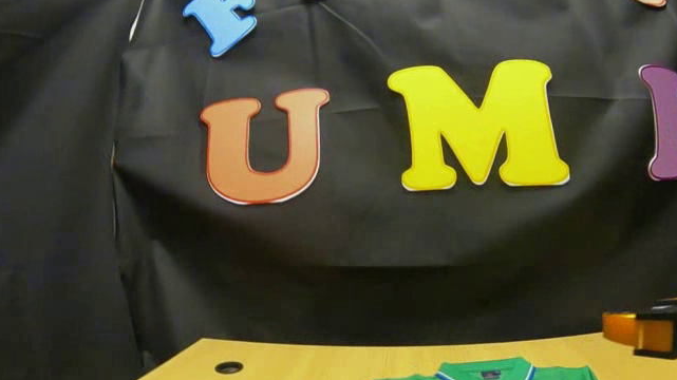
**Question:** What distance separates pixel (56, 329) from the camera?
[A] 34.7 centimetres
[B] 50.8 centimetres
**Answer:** B

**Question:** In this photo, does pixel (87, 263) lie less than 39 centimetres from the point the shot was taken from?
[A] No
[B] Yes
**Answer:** A

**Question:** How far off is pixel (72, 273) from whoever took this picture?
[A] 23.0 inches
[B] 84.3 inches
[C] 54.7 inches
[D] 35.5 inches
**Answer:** A

